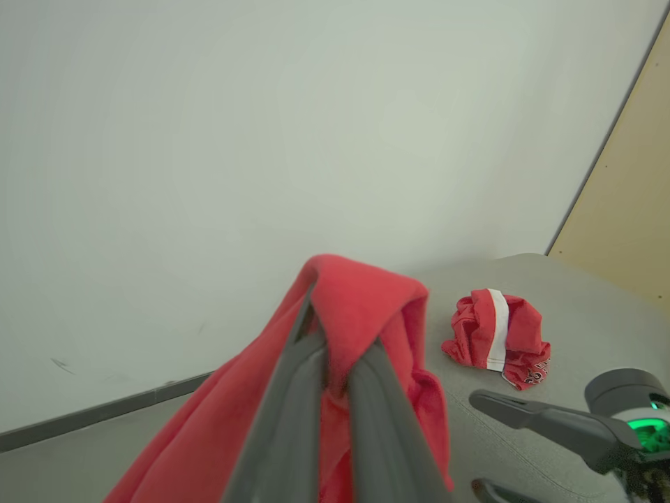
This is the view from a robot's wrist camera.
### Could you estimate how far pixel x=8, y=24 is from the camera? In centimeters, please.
43.7cm

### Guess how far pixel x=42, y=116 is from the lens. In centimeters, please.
49.5cm

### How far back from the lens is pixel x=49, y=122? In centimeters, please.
50.3cm

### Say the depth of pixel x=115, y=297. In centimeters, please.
65.7cm

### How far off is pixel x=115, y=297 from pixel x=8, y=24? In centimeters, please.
45.0cm

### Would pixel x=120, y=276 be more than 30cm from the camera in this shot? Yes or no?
yes

